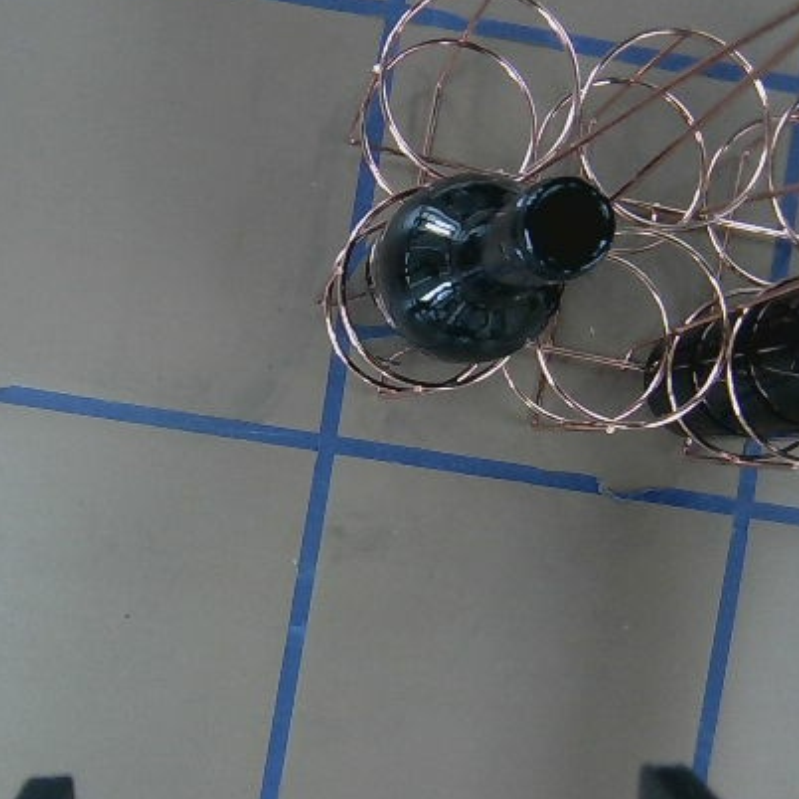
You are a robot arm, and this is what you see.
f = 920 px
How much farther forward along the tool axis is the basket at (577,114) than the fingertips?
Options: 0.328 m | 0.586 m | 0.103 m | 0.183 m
0.328 m
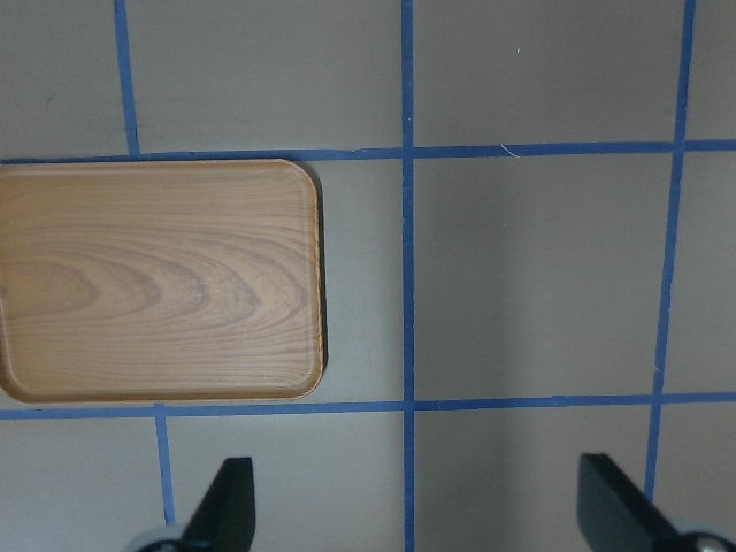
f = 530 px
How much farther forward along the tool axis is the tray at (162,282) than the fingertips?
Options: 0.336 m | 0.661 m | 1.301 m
0.336 m
